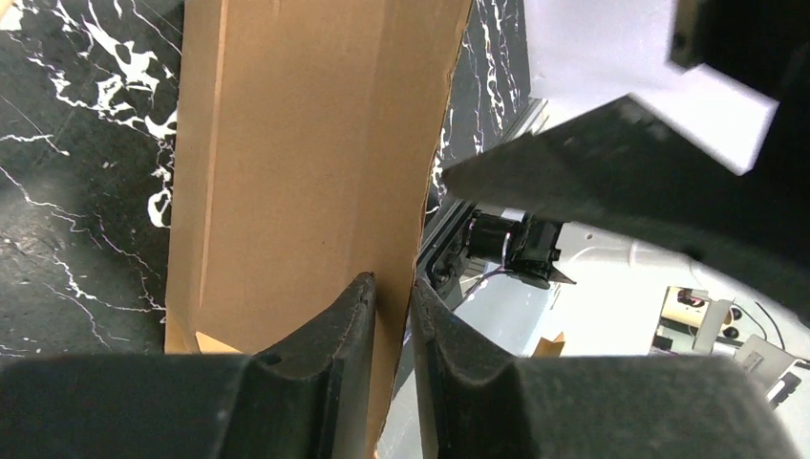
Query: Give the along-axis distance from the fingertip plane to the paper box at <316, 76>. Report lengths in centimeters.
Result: 6.3 cm.
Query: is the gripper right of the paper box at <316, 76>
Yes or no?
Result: Yes.
